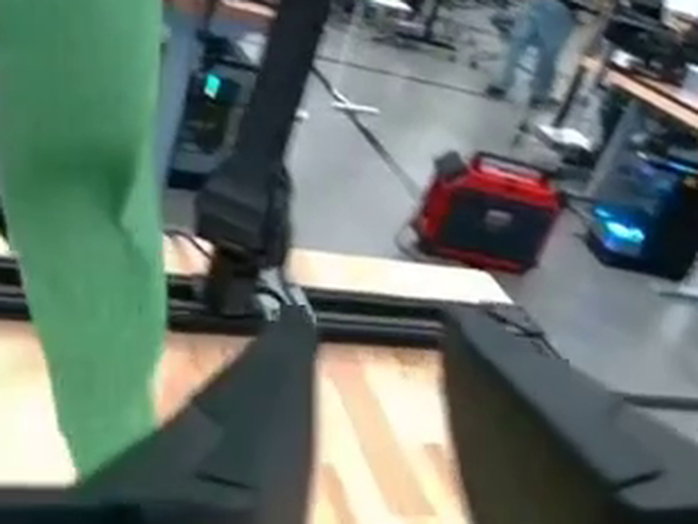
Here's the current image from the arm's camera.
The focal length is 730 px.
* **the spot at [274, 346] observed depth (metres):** 0.09
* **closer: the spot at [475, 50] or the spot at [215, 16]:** spot at [215, 16]
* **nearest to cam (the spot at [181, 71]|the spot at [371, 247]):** spot at [181, 71]
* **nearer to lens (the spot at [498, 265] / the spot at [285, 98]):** spot at [285, 98]
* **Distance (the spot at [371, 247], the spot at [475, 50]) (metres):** 2.71
